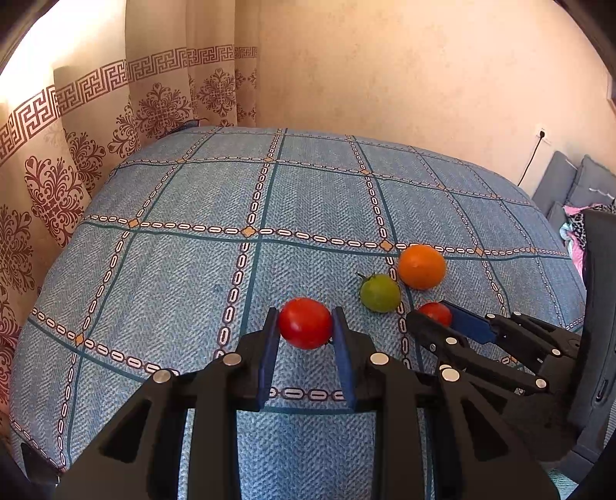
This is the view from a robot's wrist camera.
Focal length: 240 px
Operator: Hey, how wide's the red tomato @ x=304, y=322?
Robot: approx. 0.026 meters
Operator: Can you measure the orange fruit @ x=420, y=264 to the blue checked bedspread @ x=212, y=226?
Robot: approx. 0.182 meters
